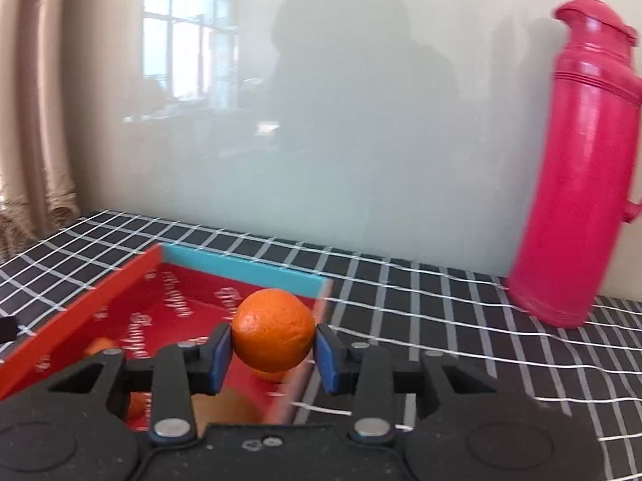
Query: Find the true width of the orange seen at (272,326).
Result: 3.0 cm
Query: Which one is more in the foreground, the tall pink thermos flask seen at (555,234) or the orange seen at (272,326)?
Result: the orange
